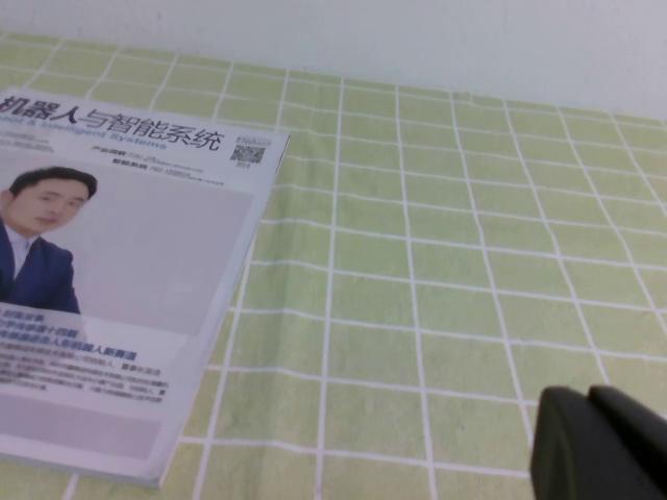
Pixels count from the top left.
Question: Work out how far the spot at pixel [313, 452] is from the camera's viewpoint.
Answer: 275mm.

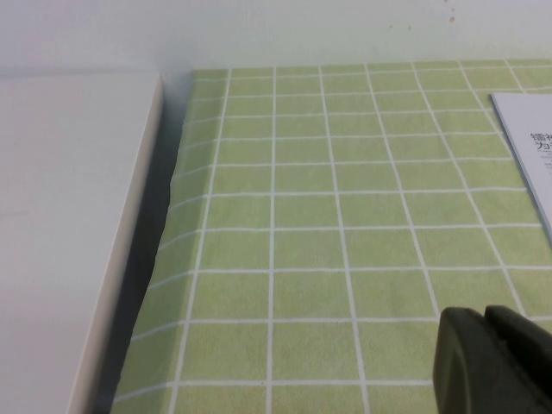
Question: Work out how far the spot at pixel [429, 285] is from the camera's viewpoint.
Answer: 335mm.

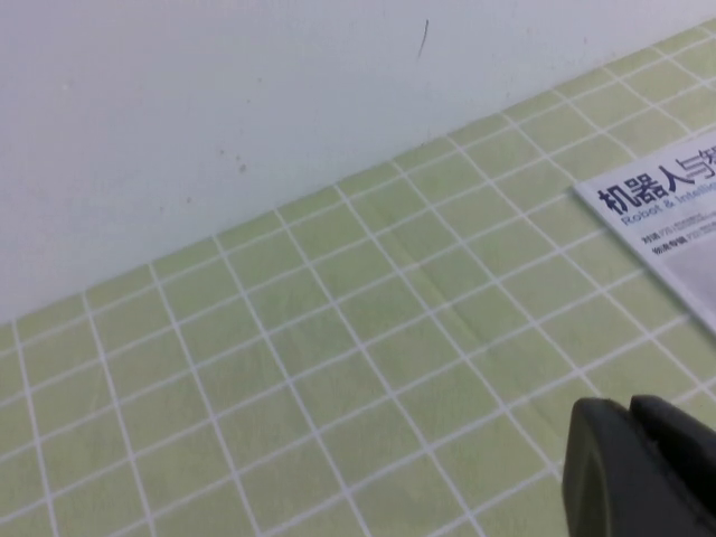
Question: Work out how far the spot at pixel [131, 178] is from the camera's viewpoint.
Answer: 465mm.

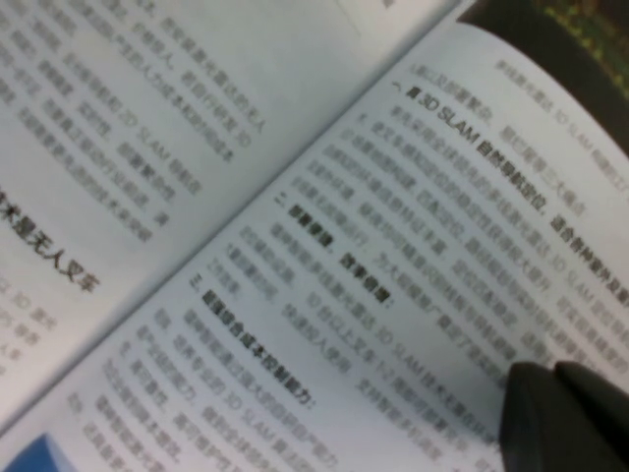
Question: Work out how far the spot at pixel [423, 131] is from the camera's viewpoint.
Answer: 136mm.

